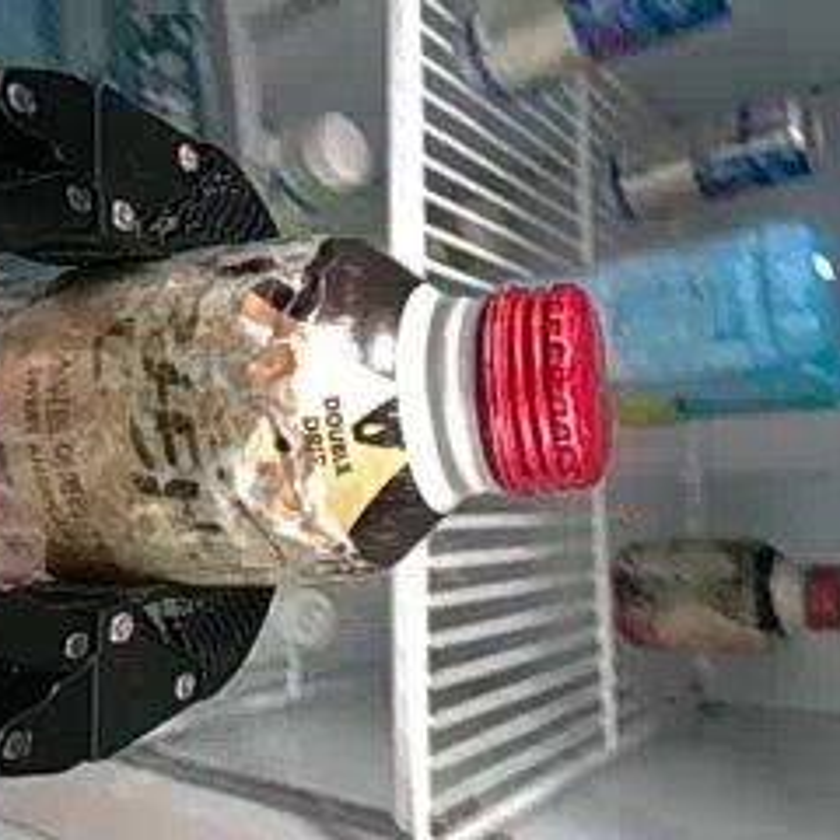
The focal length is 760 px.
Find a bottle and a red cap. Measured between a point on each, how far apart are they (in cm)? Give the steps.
Bottle: pixel (215, 418), depth ≈ 11.8 cm
Red cap: pixel (544, 404), depth ≈ 11.8 cm
Offset across the image ≈ 5.1 cm
Depth offset = 11.8 − 11.8 = 0.0 cm
Total distance = √(offset across the image² + depth offset²) = √(5.1² + 0.0²) = 5.1 cm
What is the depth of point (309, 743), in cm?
50.2
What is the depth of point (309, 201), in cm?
47.2
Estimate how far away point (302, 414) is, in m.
0.117
